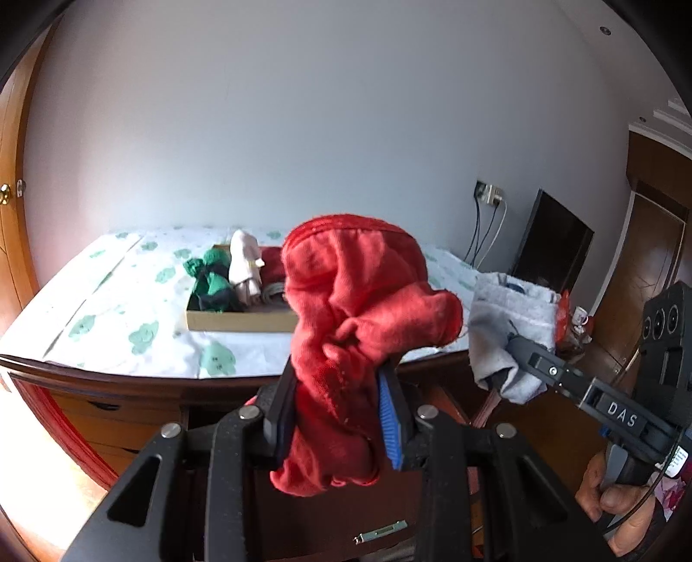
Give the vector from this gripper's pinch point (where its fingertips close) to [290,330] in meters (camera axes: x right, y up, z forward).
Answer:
(-0.066, -0.014, 0.231)

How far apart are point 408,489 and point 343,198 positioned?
0.77 m

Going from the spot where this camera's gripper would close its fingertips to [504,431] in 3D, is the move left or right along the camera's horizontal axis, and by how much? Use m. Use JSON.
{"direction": "right", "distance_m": 0.052}

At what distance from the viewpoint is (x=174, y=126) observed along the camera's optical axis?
1.702 ft

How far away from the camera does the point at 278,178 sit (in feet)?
2.30

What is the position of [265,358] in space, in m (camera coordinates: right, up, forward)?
(-0.088, -0.076, 0.307)

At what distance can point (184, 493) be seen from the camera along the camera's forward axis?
0.157ft

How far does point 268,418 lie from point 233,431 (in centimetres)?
1.2

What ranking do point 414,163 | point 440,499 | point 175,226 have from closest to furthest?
point 440,499 < point 175,226 < point 414,163

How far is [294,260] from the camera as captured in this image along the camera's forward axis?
0.319 feet

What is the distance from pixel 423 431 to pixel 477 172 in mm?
1100

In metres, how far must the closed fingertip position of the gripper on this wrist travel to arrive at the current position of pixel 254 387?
0.18

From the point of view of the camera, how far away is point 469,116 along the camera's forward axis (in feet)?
2.40

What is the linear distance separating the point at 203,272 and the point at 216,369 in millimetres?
160

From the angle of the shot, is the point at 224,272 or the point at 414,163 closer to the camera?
the point at 224,272

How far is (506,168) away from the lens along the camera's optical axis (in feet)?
2.95

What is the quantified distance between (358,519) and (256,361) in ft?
0.86

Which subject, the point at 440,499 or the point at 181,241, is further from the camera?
the point at 181,241

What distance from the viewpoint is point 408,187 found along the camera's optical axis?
0.83 metres

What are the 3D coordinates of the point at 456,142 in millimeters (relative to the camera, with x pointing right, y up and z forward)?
(432, 562, 782)

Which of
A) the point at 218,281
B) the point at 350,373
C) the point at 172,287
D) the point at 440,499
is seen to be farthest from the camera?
the point at 172,287

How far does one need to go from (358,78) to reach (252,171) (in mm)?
430

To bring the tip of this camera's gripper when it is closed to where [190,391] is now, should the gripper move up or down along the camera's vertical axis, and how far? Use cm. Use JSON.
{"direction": "down", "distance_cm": 7.3}

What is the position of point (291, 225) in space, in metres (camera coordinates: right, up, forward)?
(-0.143, 0.218, 0.790)

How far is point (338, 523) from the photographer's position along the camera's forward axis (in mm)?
255

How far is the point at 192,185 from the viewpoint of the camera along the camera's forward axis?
0.63 meters

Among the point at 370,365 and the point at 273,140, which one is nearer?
the point at 370,365
